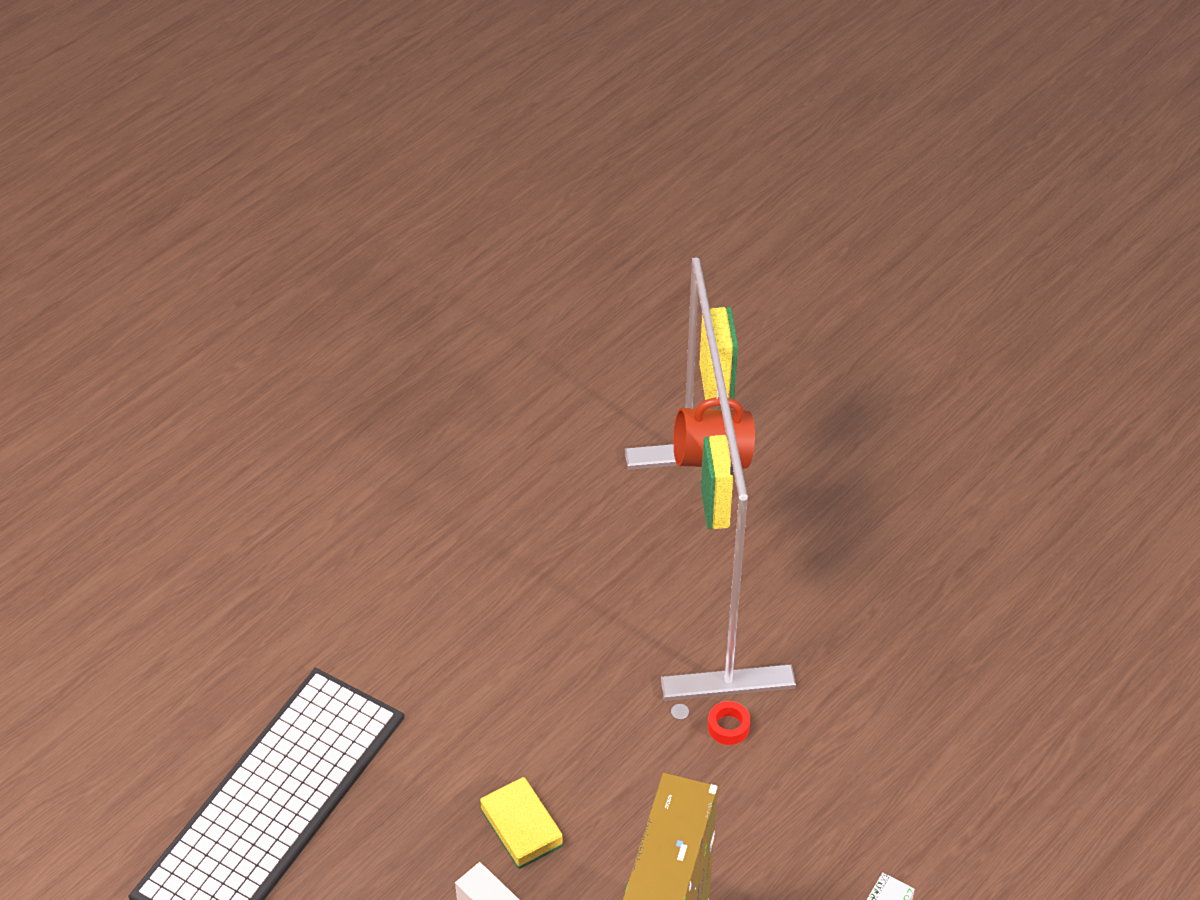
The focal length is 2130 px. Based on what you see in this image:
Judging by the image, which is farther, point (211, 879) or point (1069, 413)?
point (1069, 413)

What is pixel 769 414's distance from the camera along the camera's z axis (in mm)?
2859

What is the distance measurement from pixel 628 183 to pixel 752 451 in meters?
0.79

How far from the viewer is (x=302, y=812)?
2.45 m

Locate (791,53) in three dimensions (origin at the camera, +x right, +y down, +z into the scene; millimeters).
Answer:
(300, -621, 3340)

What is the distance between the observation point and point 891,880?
221.2 cm

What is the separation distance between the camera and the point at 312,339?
2.95 metres

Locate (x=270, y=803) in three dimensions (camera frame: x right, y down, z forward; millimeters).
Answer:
(-379, 407, 2456)

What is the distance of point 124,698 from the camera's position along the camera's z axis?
256.8cm

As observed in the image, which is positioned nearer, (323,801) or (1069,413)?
(323,801)

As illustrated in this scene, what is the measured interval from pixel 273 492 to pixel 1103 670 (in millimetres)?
1073

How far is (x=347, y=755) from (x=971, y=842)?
2.393ft

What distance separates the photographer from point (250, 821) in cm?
244.0

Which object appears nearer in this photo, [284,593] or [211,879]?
[211,879]

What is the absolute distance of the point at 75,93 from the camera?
10.760 feet

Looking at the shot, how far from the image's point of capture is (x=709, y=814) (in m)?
2.13

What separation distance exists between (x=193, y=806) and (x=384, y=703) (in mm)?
252
